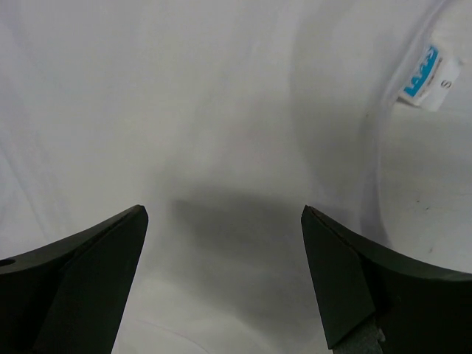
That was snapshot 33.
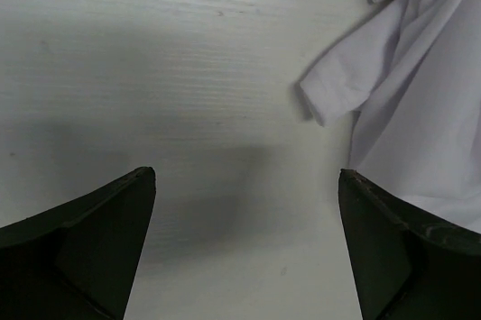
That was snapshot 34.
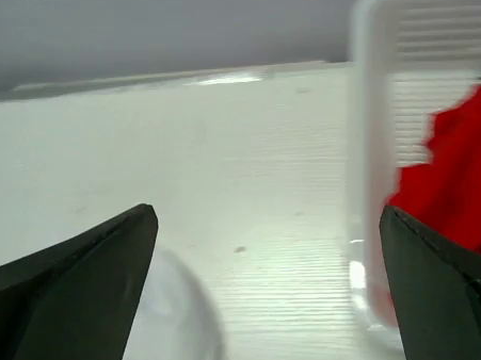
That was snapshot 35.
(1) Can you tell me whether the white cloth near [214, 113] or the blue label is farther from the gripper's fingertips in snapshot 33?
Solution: The blue label.
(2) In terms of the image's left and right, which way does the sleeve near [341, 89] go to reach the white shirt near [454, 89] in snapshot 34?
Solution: Right.
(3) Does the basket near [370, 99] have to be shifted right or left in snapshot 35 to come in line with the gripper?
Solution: Left.
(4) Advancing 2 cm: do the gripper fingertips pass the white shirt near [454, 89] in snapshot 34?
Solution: No.
